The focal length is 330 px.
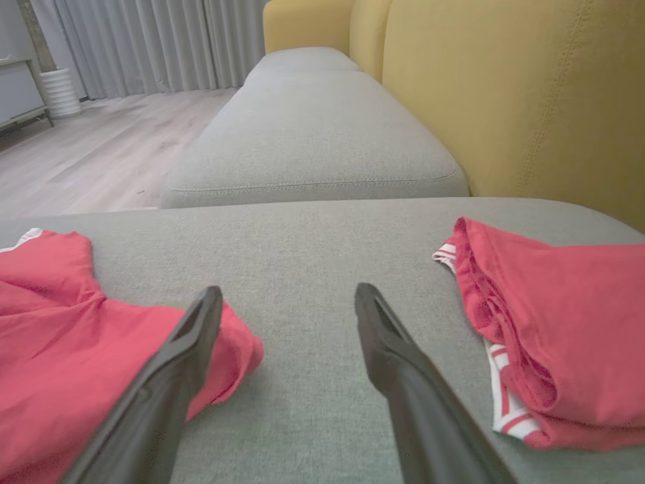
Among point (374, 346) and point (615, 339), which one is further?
point (615, 339)

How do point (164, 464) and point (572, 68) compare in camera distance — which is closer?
point (164, 464)

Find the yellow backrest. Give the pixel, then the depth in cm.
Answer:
(525, 101), 50.1 cm

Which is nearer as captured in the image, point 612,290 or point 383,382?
point 383,382

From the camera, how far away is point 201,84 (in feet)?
11.222

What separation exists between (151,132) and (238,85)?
1583 millimetres

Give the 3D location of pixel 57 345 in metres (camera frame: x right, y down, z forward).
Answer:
(-0.172, 0.066, 0.190)

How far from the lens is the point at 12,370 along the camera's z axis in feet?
0.562

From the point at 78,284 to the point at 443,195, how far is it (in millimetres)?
529

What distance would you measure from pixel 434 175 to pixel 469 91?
0.192 meters

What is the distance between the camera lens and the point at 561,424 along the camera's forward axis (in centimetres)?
16.1

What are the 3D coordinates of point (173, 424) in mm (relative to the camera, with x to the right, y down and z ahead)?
(-31, 38, 63)

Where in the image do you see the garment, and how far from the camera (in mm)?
(9,350), 177 mm

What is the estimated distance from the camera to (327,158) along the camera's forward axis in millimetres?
592

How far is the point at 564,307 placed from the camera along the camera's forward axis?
21.8cm

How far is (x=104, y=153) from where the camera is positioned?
5.984 ft

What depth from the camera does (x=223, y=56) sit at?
3.306 meters

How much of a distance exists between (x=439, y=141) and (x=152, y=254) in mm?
593

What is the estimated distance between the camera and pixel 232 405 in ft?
0.587
